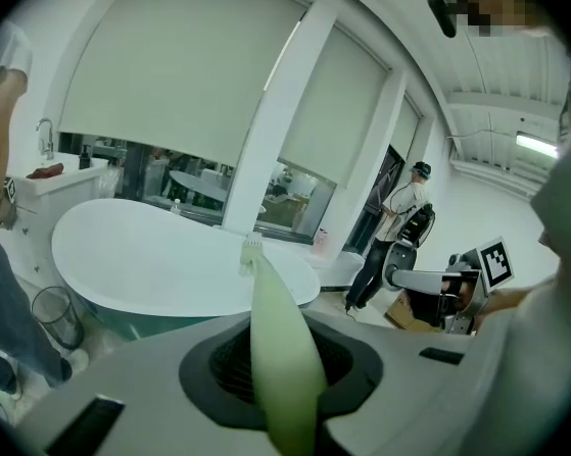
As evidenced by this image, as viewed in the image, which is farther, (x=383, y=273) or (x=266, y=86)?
(x=383, y=273)

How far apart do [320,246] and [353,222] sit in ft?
1.274

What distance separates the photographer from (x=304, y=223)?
1627 millimetres

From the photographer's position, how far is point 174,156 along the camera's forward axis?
89.4 cm

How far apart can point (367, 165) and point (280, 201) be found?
86.1cm

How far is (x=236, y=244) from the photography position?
100.3cm

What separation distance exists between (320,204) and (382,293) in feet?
5.982

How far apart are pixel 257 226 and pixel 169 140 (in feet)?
3.193

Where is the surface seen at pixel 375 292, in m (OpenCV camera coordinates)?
(0.958, 0.681, 1.445)

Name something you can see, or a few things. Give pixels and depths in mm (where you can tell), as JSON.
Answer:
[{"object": "handle", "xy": [284, 366]}, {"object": "tub", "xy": [138, 264], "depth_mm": 640}]

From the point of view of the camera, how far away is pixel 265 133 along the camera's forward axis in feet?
2.791

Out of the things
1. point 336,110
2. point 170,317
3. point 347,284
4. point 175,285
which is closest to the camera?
point 170,317

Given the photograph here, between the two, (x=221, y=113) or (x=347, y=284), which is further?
(x=347, y=284)

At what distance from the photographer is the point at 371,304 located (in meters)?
1.736

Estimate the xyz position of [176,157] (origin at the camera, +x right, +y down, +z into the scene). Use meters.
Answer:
(-0.776, -0.508, 0.903)

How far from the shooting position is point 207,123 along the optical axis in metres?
0.811

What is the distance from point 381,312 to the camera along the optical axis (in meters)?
1.642

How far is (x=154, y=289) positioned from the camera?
0.676 meters
